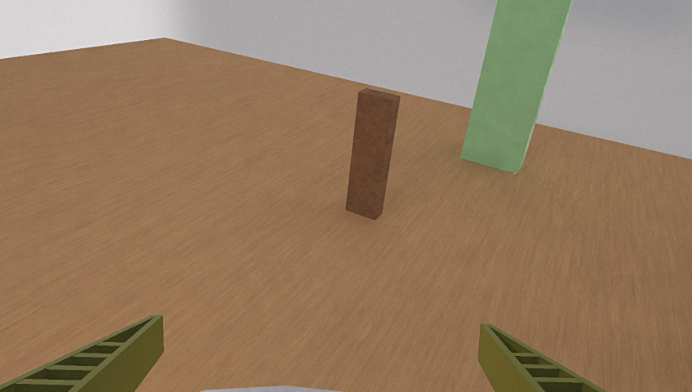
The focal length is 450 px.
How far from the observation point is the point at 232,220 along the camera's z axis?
222.4 centimetres

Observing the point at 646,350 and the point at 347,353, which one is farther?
the point at 646,350

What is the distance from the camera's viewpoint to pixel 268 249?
2.039 metres

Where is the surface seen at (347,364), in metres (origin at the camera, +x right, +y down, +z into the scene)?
(0.004, 0.569, 1.514)

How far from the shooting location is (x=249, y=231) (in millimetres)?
2151

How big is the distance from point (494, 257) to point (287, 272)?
990 mm

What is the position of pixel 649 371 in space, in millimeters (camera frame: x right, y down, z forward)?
(1093, 632, 1613)

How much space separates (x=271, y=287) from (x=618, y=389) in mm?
1298

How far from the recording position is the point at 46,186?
233.4 centimetres

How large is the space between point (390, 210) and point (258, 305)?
1.001m

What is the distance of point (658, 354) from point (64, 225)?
2534 millimetres

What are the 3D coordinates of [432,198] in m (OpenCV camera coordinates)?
(0.508, 0.017, 2.624)

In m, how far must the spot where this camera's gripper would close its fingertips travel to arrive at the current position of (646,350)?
2.018

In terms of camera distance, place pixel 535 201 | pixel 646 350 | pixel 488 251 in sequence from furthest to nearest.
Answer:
pixel 535 201 → pixel 488 251 → pixel 646 350

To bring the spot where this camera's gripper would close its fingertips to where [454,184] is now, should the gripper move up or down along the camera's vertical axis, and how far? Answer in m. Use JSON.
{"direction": "up", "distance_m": 0.113}

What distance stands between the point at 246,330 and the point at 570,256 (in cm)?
160.6

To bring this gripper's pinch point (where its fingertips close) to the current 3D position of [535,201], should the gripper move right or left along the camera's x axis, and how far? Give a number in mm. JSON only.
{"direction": "right", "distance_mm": 1159}

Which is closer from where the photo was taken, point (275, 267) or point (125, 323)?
point (125, 323)

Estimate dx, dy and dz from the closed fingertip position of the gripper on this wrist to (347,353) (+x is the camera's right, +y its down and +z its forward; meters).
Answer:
(0.012, 0.501, 1.418)

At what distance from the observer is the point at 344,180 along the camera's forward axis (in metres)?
2.730

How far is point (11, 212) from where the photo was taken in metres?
2.100

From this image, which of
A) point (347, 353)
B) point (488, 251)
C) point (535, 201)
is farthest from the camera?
point (535, 201)

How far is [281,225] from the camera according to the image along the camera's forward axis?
2.221m

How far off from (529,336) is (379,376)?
0.633 m

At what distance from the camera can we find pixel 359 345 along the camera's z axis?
1595 mm

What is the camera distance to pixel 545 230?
242.5 cm

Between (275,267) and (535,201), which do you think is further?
(535,201)
